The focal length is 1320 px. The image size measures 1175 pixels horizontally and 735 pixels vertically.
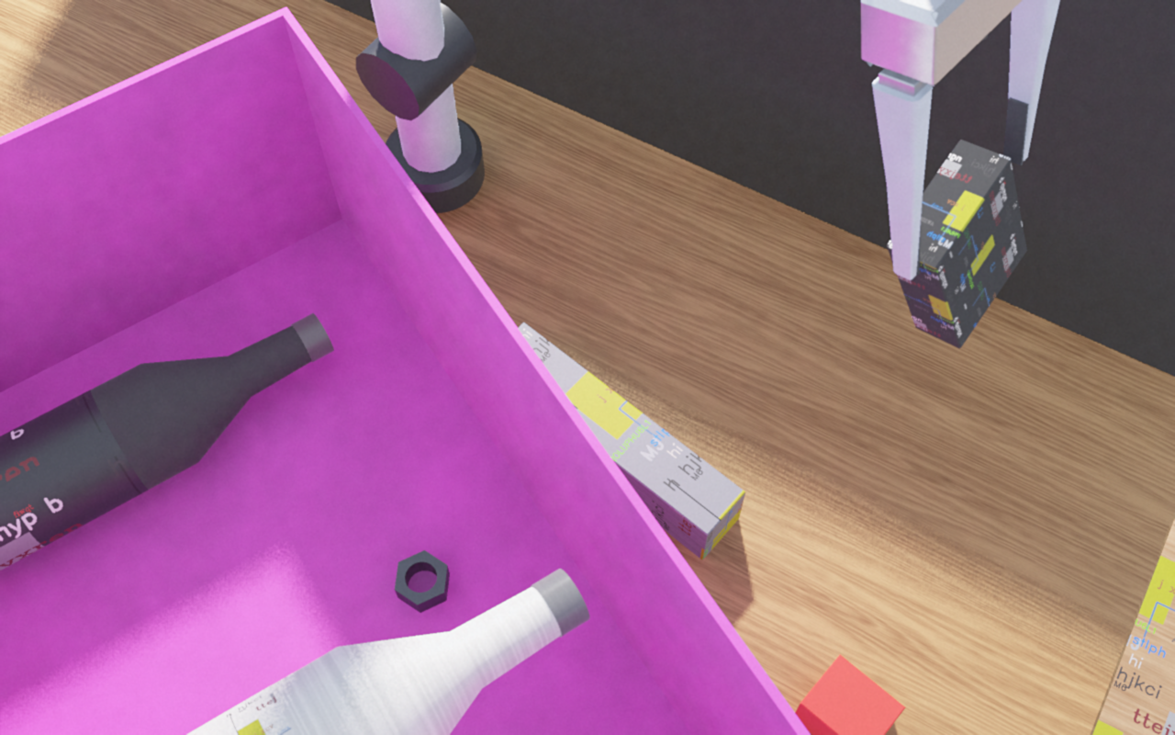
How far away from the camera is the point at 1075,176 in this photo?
1017 millimetres

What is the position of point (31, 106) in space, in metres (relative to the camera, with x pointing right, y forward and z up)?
(-0.447, 1.060, 0.210)

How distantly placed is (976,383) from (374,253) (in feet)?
1.442

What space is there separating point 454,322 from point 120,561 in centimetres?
27.9

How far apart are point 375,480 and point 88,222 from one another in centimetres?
25.1

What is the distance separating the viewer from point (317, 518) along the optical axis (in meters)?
0.885

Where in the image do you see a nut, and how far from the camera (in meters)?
[418,566], 0.858 meters

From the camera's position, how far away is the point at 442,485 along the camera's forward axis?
0.896 meters

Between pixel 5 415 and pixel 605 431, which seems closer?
pixel 605 431

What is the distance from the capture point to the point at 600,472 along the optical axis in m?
0.681

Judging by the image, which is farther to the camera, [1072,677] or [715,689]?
[1072,677]

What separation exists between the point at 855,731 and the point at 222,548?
42.3cm

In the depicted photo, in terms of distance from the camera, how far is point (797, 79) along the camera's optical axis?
109.0cm

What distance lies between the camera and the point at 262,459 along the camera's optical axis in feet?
2.973

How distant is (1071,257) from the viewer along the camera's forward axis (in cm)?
109.1

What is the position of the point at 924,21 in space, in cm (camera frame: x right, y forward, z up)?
(13.3, 52.1, 13.7)

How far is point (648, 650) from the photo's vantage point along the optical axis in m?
0.801

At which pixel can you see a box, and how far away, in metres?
(965, 243), 0.649 metres
